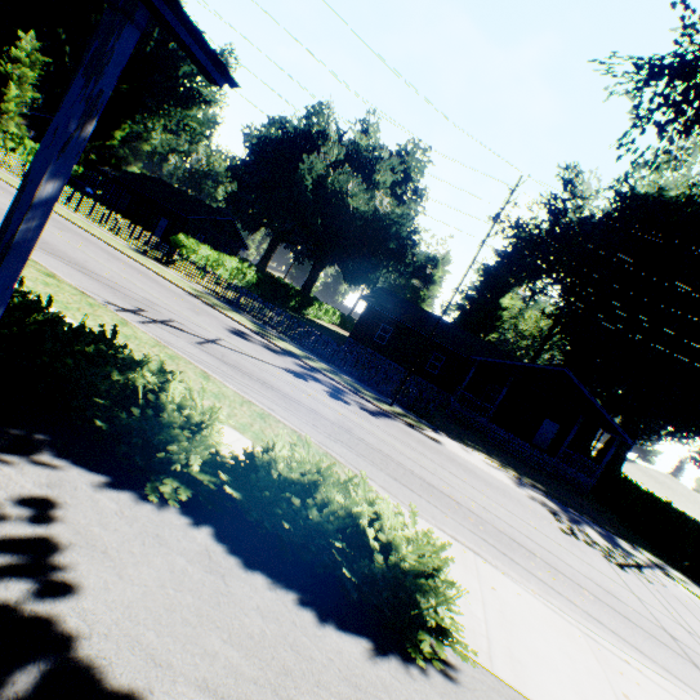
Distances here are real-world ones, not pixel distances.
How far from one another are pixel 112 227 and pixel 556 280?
51737 millimetres

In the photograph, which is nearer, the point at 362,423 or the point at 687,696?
the point at 687,696

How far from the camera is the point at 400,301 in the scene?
3884 cm

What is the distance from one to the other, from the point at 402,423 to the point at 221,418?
1255cm

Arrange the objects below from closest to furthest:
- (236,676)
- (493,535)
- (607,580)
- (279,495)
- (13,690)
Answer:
(13,690), (236,676), (279,495), (493,535), (607,580)

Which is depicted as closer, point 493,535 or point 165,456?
point 165,456

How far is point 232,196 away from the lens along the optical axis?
6702cm

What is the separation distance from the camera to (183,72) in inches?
2212

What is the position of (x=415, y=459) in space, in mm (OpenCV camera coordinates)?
(2076, 3452, 13217)

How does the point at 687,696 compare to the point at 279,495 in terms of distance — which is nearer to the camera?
the point at 279,495

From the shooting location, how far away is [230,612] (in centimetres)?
408

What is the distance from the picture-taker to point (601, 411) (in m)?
27.3

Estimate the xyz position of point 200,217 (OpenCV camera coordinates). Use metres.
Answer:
(-14.28, -12.72, 38.80)

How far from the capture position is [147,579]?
3.93m

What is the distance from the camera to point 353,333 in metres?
36.0

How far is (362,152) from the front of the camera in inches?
1769

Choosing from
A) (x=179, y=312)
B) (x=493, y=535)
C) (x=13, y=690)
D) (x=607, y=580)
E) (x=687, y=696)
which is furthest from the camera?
(x=179, y=312)

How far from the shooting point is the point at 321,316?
55.9 meters

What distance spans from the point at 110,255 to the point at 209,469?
1696 cm

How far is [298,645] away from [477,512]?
838 cm

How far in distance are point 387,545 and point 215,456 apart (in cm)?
274

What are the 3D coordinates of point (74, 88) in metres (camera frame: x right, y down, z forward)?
(-2.23, -2.12, 3.24)

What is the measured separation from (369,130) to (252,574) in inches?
2071
